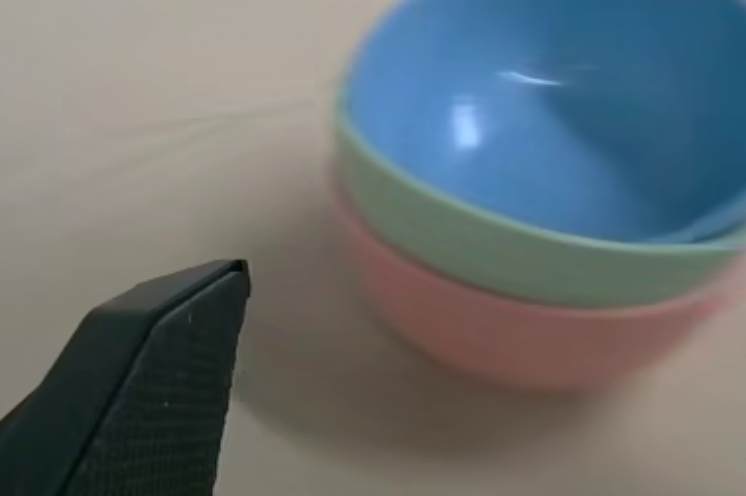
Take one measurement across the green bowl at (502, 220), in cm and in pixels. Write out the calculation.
True size ~ 10.4 cm
Edges: (342, 183), (721, 271)
Size in the image = sqrt((721 - 342)**2 + (271 - 183)**2) = 389 px
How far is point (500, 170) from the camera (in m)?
0.27
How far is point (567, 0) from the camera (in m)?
0.28
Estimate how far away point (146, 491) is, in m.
0.07
